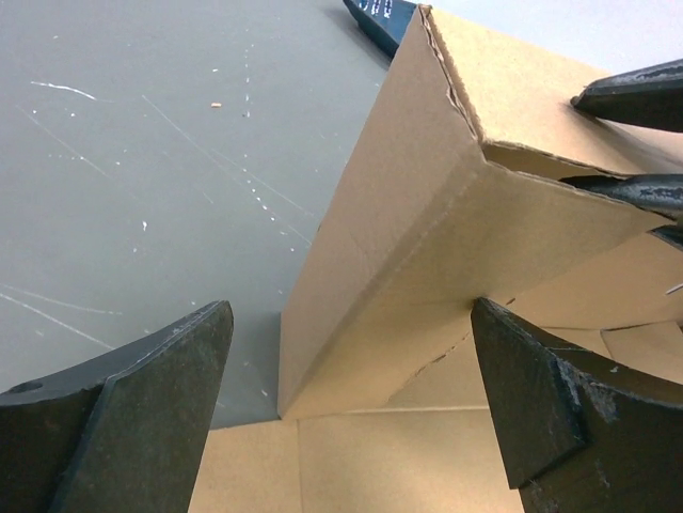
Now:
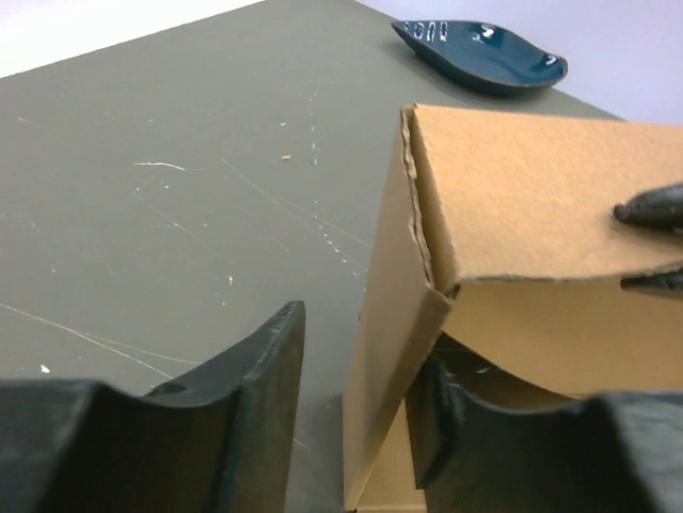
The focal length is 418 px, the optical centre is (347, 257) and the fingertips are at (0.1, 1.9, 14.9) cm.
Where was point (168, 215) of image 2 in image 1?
[72, 146]
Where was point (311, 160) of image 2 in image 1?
[243, 112]
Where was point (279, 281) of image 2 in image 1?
[200, 232]
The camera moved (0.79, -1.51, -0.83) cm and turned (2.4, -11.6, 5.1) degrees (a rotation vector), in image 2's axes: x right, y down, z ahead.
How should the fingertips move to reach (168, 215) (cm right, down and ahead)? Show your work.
In image 1: (72, 146)
Lens distortion: small
With the camera's turn undone = (72, 146) rotated by (-2.4, 11.6, -5.1) degrees = (175, 193)
Parallax in y = 193 - 215 = -22 px
Pixels from centre = 193 - 257 = -64 px
Depth = (focal length × move down - pixels from centre × move ahead) / parallax = (418 × (-1.51) - (-64) × (-0.83)) / (-22) = (-631.18 - 53.12) / (-22) = -684.3 / (-22) = 31.1 cm
Right of the camera = (x - centre x) × depth / focal length = (168 - 347) × 31.1 / 418 = -13.3 cm
Down from the camera = (y - centre y) × depth / focal length = (215 - 257) × 31.1 / 418 = -3.1 cm
From the fingertips = (right, down, depth) - fingertips = (-13.3, -3.1, 31.1) - (0.1, 1.9, 14.9) = (-13.4, -5.0, 16.2) cm
Between the fingers? no
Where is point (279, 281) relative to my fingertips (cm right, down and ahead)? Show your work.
In image 1: (200, 232)
Lens distortion: small
With the camera's turn undone = (200, 232) rotated by (-2.4, 11.6, -5.1) degrees = (289, 259)
Parallax in y = 259 - 281 = -22 px
Pixels from centre = 259 - 257 = 2 px
Depth = (focal length × move down - pixels from centre × move ahead) / parallax = (418 × (-1.51) - 2 × (-0.83)) / (-22) = (-631.18 - (-1.66)) / (-22) = -629.52 / (-22) = 28.6 cm
Right of the camera = (x - centre x) × depth / focal length = (279 - 347) × 28.6 / 418 = -4.7 cm
Down from the camera = (y - centre y) × depth / focal length = (281 - 257) × 28.6 / 418 = 1.6 cm
From the fingertips = (right, down, depth) - fingertips = (-4.7, 1.6, 28.6) - (0.1, 1.9, 14.9) = (-4.8, -0.3, 13.7) cm
Between the fingers? no
